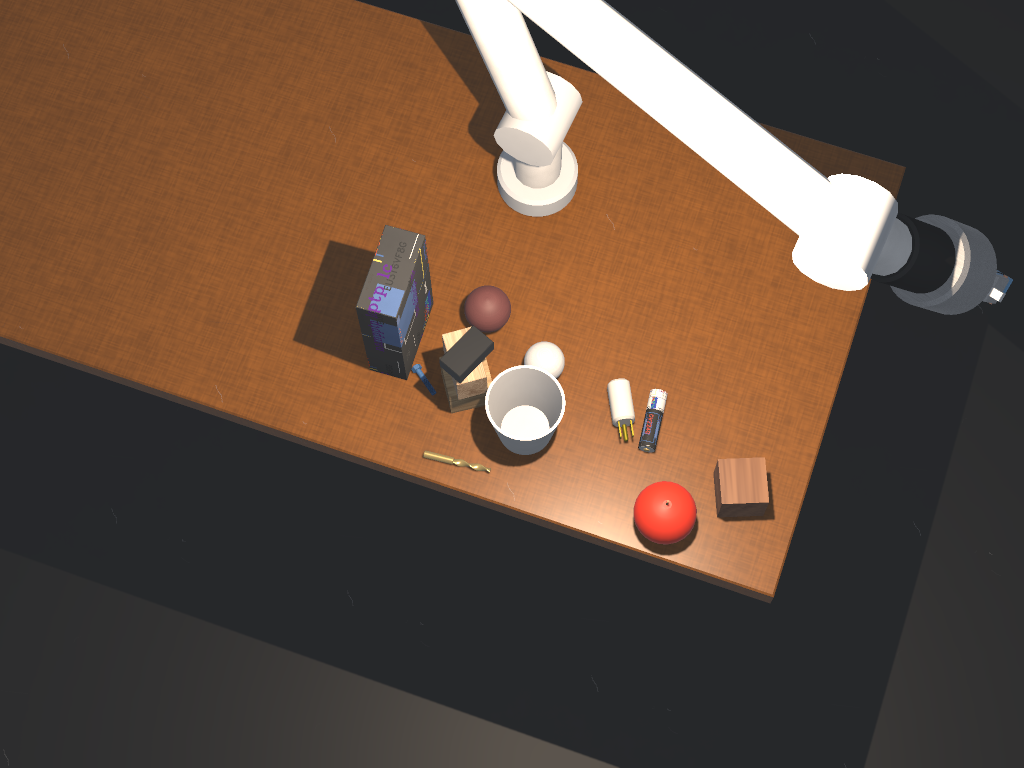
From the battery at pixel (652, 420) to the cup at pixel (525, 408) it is thirteen centimetres.
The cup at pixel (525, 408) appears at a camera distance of one hundred eighty-five centimetres.
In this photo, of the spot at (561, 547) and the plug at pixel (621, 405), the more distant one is the spot at (561, 547).
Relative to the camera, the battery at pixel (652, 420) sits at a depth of one hundred eighty-two centimetres.
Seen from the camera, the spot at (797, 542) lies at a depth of two hundred sixty centimetres.
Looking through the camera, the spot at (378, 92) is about one hundred ninety-eight centimetres away.
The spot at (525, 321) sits one hundred eighty-eight centimetres from the camera.
